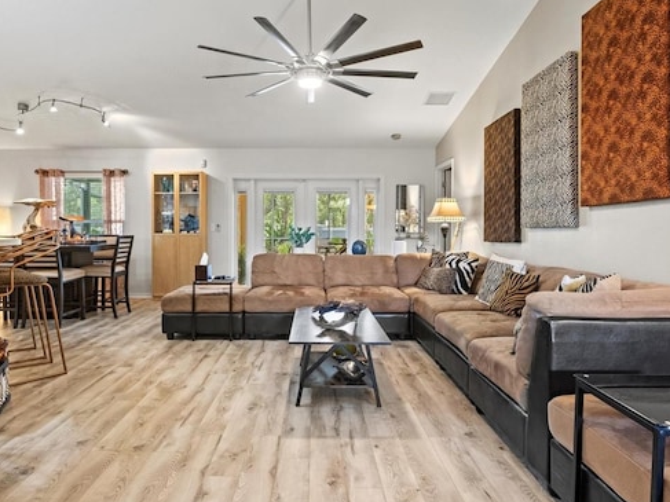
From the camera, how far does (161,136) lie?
6.61 m

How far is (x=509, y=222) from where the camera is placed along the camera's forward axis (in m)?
4.51

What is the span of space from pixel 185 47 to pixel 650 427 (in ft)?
14.8

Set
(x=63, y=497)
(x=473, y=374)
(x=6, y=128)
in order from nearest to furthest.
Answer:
(x=63, y=497), (x=473, y=374), (x=6, y=128)

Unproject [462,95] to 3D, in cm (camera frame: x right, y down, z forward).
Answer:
(155, -190, 563)

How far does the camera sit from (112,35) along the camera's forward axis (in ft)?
13.1

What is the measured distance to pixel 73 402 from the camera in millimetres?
2858

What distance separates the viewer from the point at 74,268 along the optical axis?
17.6ft

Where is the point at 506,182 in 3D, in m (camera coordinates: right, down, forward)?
(1.66, -0.67, 4.54)

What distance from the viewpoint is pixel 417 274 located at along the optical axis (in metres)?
5.43

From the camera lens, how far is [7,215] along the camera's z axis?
701cm

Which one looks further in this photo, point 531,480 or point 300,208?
point 300,208

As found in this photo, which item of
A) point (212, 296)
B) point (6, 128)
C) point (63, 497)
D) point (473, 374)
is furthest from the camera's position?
point (6, 128)

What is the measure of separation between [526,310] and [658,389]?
0.62 meters

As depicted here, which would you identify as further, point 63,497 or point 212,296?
point 212,296

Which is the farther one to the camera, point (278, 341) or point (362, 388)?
point (278, 341)

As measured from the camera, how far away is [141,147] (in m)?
7.06

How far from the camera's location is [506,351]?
2608 millimetres

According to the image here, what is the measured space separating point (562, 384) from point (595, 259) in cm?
168

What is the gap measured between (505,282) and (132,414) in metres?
2.95

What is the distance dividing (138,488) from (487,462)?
161 cm

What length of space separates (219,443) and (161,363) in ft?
5.30

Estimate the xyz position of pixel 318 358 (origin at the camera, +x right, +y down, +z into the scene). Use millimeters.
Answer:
(-130, 790, 3381)
